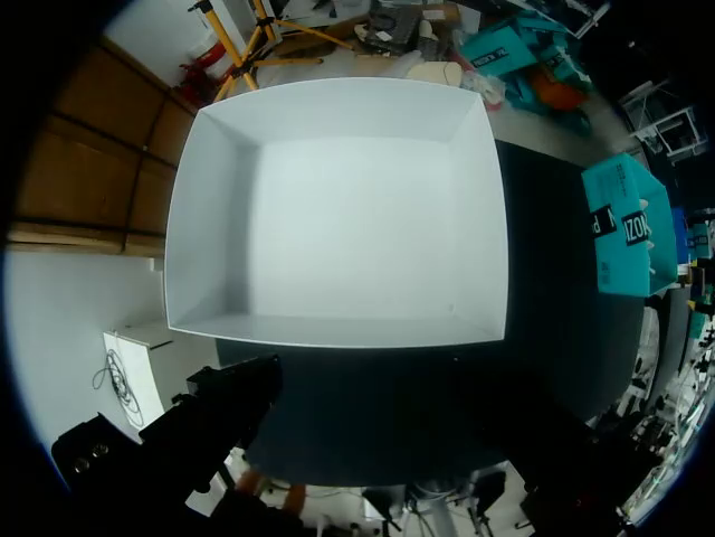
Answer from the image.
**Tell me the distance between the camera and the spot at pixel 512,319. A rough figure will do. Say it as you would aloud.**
three hundred forty-five millimetres

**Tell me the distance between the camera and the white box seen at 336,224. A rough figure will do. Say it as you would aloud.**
three hundred forty-two millimetres

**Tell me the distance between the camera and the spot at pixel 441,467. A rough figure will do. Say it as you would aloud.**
three hundred forty-seven millimetres

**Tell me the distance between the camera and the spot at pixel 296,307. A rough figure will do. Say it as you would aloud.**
three hundred forty-four millimetres

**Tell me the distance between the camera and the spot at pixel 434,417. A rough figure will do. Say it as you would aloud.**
three hundred forty-six millimetres

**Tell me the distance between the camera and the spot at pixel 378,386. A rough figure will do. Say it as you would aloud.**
three hundred forty-six millimetres

